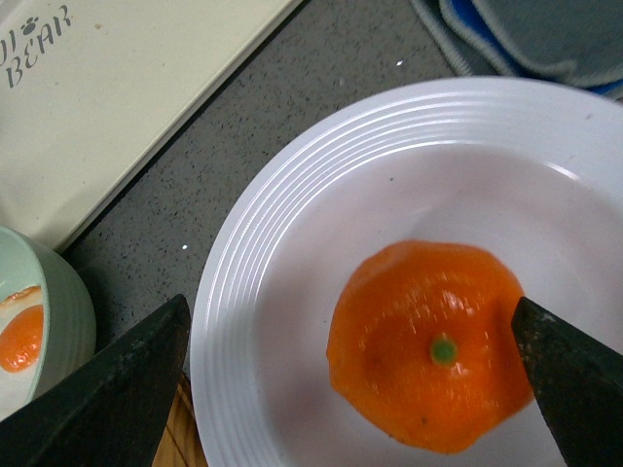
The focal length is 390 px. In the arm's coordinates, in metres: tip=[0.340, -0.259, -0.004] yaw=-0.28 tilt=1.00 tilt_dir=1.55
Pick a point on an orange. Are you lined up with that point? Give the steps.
Orange: at (427, 344)
Going straight down, the gripper lands at: (365, 324)
Error right in the picture ≈ 0.017 m
Error up in the picture ≈ -0.006 m
Picture right, in the arm's axes = (cos(yaw), sin(yaw)) = (cos(-0.28), sin(-0.28)) = (0.961, -0.276)
Picture up, in the arm's axes = (-sin(yaw), cos(yaw)) = (0.276, 0.961)
Move = error right × picture right + error up × picture up = 0.017 × (0.961, -0.276) + (-0.006) × (0.276, 0.961) = (0.015, -0.010) m
New position = tip + move = (0.340, -0.259) + (0.015, -0.010) = (0.355, -0.269) m
Distance to move = √(0.015² + (-0.010)²) = 0.018 m
Lined up (within 0.02 m)? 0.018 < 0.02, so yes
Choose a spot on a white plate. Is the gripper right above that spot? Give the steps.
White plate: at (244, 293)
Going straight down, the gripper lands at: (365, 324)
Error right in the picture ≈ -0.067 m
Error up in the picture ≈ 0.027 m
Picture right, in the arm's axes = (cos(yaw), sin(yaw)) = (cos(-0.28), sin(-0.28)) = (0.961, -0.276)
Picture up, in the arm's axes = (-sin(yaw), cos(yaw)) = (0.276, 0.961)
Move = error right × picture right + error up × picture up = -0.067 × (0.961, -0.276) + 0.027 × (0.276, 0.961) = (-0.057, 0.044) m
New position = tip + move = (0.340, -0.259) + (-0.057, 0.044) = (0.283, -0.215) m
Distance to move = √((-0.057)² + 0.044²) = 0.072 m
Lined up (within 0.02 m)? 0.072 ≥ 0.02, so no
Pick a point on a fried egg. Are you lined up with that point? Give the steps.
Fried egg: at (19, 337)
Going straight down, the gripper lands at: (365, 324)
Error right in the picture ≈ -0.218 m
Error up in the picture ≈ 0.013 m (measured parallel to the ground, though from here the point appears below the landing spot)
Picture right, in the arm's axes = (cos(yaw), sin(yaw)) = (cos(-0.28), sin(-0.28)) = (0.961, -0.276)
Picture up, in the arm's axes = (-sin(yaw), cos(yaw)) = (0.276, 0.961)
Move = error right × picture right + error up × picture up = -0.218 × (0.961, -0.276) + 0.013 × (0.276, 0.961) = (-0.206, 0.073) m
New position = tip + move = (0.340, -0.259) + (-0.206, 0.073) = (0.134, -0.186) m
Distance to move = √((-0.206)² + 0.073²) = 0.219 m
Lined up (within 0.02 m)? 0.219 ≥ 0.02, so no
